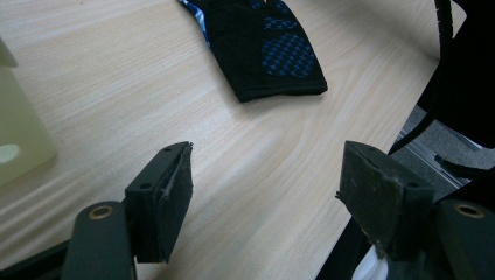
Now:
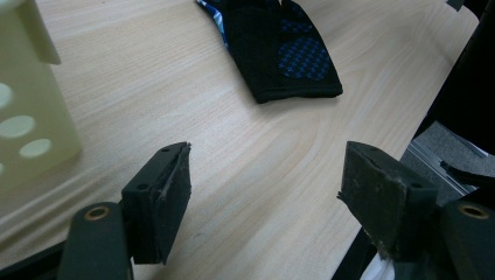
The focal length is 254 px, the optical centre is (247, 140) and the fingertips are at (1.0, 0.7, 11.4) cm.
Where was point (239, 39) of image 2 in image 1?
[221, 37]
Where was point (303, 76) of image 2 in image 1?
[287, 74]
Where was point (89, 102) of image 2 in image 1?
[65, 105]
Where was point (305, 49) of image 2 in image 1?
[289, 46]
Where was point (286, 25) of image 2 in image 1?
[270, 22]
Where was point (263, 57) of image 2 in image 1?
[245, 56]
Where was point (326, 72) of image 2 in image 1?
[310, 69]
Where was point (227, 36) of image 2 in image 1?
[208, 35]
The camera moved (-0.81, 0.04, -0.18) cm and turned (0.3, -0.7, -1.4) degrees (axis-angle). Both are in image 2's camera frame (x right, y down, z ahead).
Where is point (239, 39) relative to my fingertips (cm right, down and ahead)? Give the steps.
Same point in image 1: (221, 37)
Lens distortion: small, but the point shifts too little to triangulate reliably
Depth ≈ 17.4 cm
Right of the camera = (x − centre x) × depth ÷ focal length = (239 − 247) × 17.4 ÷ 254 = -0.5 cm
Down from the camera = (y − centre y) × depth ÷ focal length = (39 − 140) × 17.4 ÷ 254 = -6.9 cm
Offset = (right, down, depth) − fingertips = (-0.5, -6.9, 17.4) − (1.0, 0.7, 11.4) = (-1.5, -7.6, 6.0) cm
Between the fingers? no
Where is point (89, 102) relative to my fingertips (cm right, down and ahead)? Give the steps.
Same point in image 1: (65, 105)
Lens distortion: small
Without the rotation = (65, 105) rotated by (-0.3, 0.7, 1.4) degrees = (71, 102)
Parallax in x = 71 − 89 = -18 px
Pixels from centre = 71 − 247 = -176 px
Depth = (focal length × move right − pixels from centre × move ahead) ÷ parallax = (254 × (-0.81) − (-176) × (-0.18)) ÷ (-18) = (-205.74 − 31.68) ÷ (-18) = -237.42 ÷ (-18) = 13.2 cm
Right of the camera = (x − centre x) × depth ÷ focal length = (89 − 247) × 13.2 ÷ 254 = -8.2 cm
Down from the camera = (y − centre y) × depth ÷ focal length = (102 − 140) × 13.2 ÷ 254 = -2.0 cm
Offset = (right, down, depth) − fingertips = (-8.2, -2.0, 13.2) − (1.0, 0.7, 11.4) = (-9.2, -2.7, 1.8) cm
Between the fingers? no
